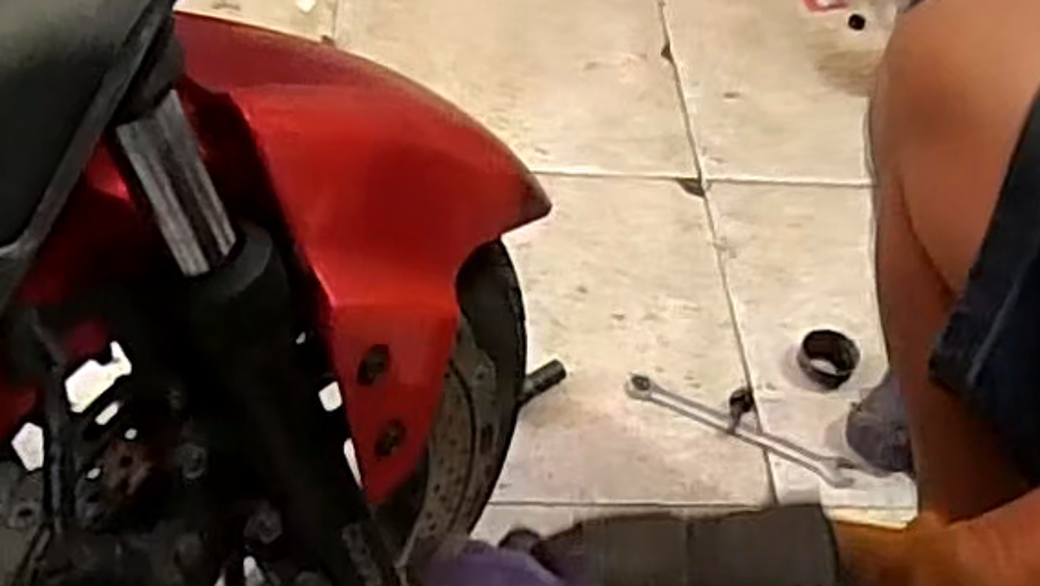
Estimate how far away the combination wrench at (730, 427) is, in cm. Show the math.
Opposite edges: (627, 379), (852, 478)
Real size across the line of sight ≈ 21.0 cm
Size in the image = sqrt((852 - 627)^2 + (478 - 379)^2) = 246 px
Focal length ≈ 1110 px
Depth = focal length * real size / size in the image = 1110 * 21.0 / 246 = 94.8 cm
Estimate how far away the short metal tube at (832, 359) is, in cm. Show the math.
Opposite edges: (797, 359), (859, 359)
Real size across the line of sight ≈ 5.6 cm
Size in the image = 859 - 797 = 62 px
Depth = focal length * real size / size in the image = 1110 * 5.6 / 62 = 100.3 cm
